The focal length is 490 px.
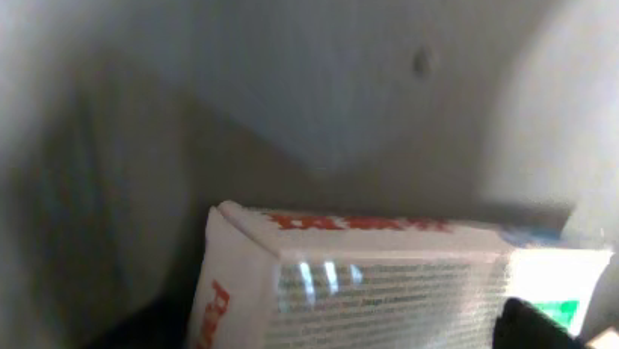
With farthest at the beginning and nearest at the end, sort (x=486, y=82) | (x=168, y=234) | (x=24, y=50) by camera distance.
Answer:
(x=486, y=82) → (x=168, y=234) → (x=24, y=50)

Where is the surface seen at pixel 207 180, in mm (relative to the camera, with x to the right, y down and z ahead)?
(-18, 1, 88)

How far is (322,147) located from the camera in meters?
0.097

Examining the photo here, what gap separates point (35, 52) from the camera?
6.6 cm

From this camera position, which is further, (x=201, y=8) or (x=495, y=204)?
(x=495, y=204)

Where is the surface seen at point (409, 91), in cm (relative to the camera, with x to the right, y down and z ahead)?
(2.1, -1.8, 10.3)

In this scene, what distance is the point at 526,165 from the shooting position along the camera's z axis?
0.137 metres

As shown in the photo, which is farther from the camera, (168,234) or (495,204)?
(495,204)

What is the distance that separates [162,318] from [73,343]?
0.62 inches

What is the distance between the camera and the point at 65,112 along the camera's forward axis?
71mm

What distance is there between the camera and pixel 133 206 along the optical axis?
8.3cm

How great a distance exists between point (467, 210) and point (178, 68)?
88 millimetres

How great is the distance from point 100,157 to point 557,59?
112 millimetres

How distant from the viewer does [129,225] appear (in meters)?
0.084

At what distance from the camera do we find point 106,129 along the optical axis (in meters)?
0.075

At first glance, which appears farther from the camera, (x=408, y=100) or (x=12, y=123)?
(x=408, y=100)

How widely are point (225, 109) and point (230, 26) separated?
0.046 feet

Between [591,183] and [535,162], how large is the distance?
3.8 cm

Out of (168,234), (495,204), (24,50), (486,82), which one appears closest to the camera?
(24,50)

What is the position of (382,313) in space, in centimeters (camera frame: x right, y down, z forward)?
(1.2, 2.3, 8.3)

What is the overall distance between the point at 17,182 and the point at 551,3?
11.7 centimetres

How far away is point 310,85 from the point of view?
0.090 m

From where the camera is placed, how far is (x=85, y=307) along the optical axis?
0.086 meters
